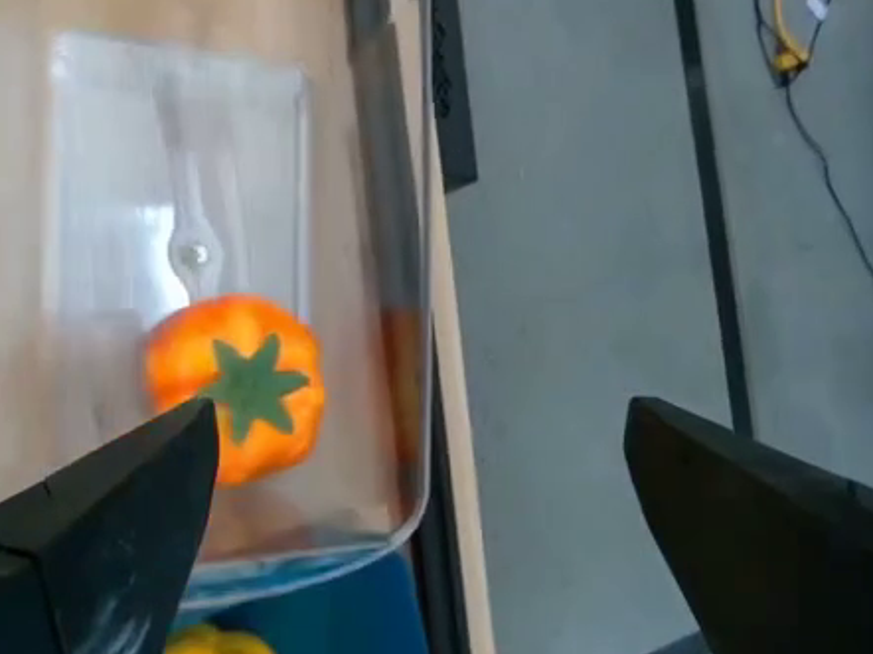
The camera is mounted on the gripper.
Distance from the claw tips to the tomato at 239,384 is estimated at 15 centimetres.
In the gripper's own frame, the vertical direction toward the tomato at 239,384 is down.
